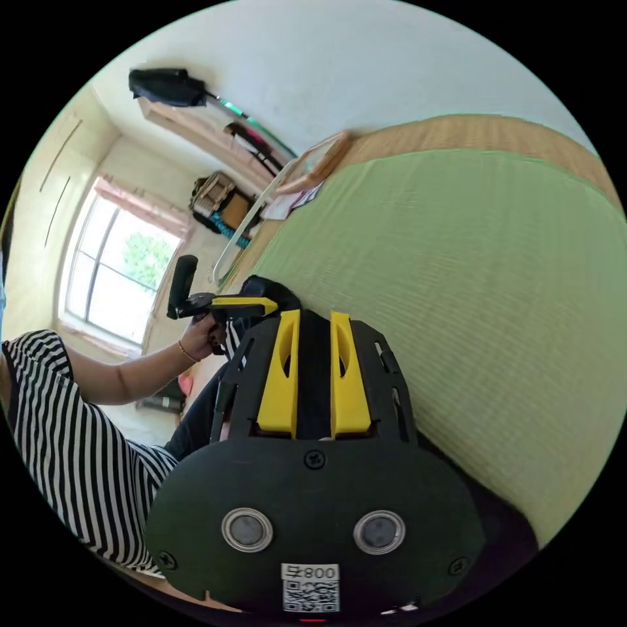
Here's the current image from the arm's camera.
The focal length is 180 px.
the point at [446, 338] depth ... 24.0 centimeters
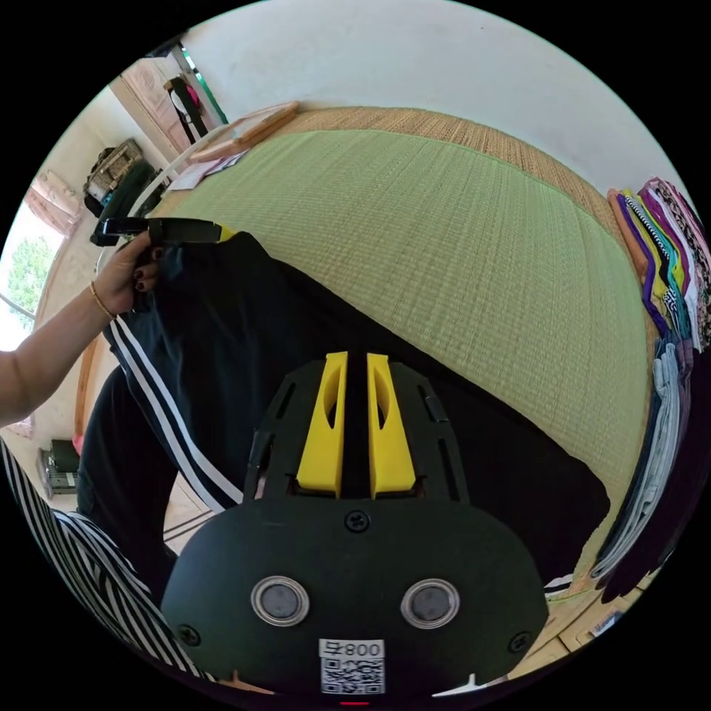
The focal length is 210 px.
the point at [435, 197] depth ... 31.7 centimeters
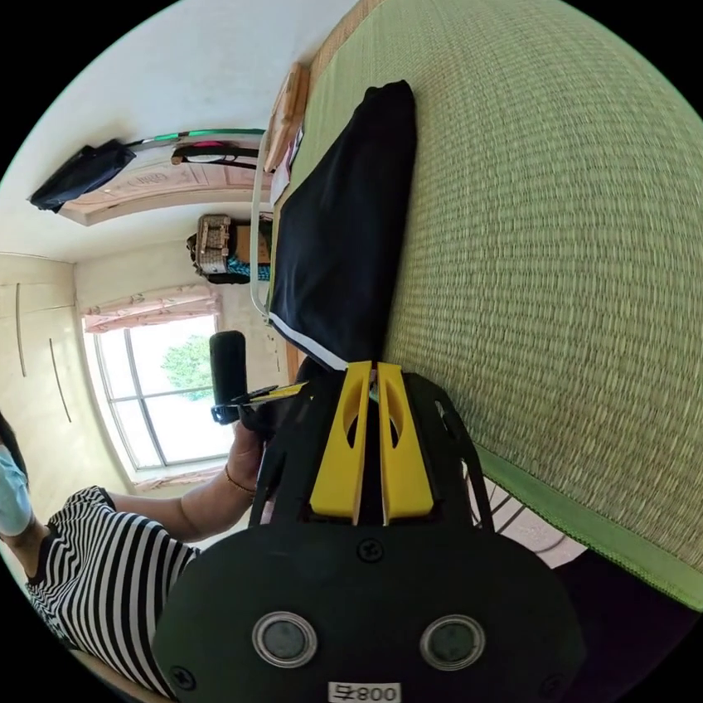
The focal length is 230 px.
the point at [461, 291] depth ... 15.8 centimeters
